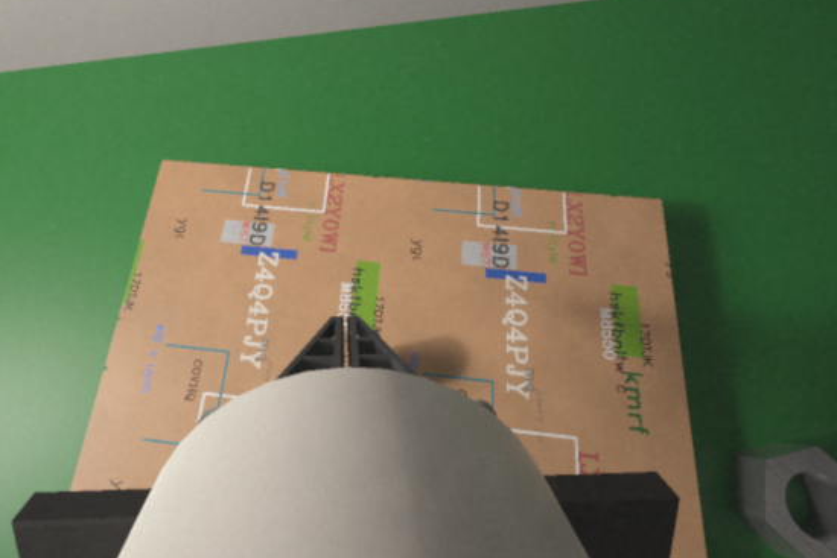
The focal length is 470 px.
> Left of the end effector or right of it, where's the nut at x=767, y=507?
Right.
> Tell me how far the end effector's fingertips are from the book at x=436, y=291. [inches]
Approximately 3 inches.
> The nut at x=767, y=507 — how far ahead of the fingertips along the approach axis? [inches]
Approximately 1 inch.
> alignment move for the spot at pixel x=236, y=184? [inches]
2 inches to the left / 1 inch up.
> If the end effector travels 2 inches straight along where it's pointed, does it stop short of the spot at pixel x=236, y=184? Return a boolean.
True
